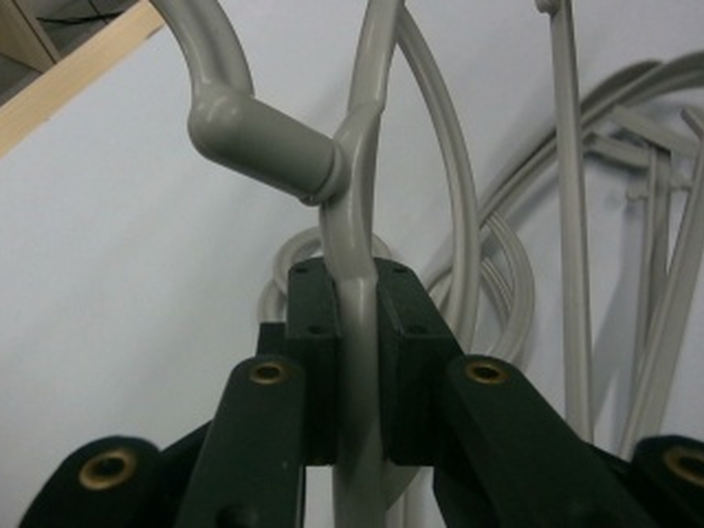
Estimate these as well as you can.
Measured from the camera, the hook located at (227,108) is 7 cm away.
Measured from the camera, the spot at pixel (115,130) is 36 cm away.
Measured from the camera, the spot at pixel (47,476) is 22 cm away.
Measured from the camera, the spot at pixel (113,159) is 34 cm away.
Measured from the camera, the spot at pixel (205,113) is 7 cm away.
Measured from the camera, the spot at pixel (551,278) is 26 cm away.
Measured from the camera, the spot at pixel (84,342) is 26 cm away.
